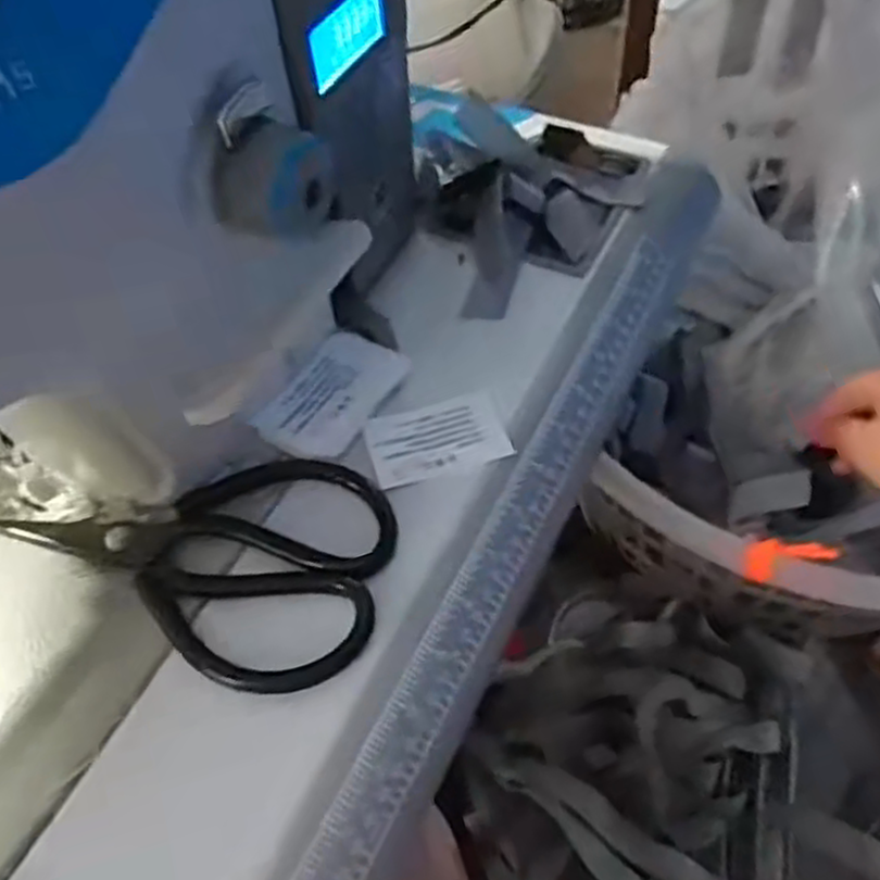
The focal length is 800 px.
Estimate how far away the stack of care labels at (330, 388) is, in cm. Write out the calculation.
Edges: (383, 346), (283, 450)
Physical size ≈ 7.2 cm
Size in pixels = √((383 - 283)² + (450 - 346)²) = 144 px
Depth = focal length × physical size / size in pixels = 800 × 7.2 / 144 = 40.0 cm
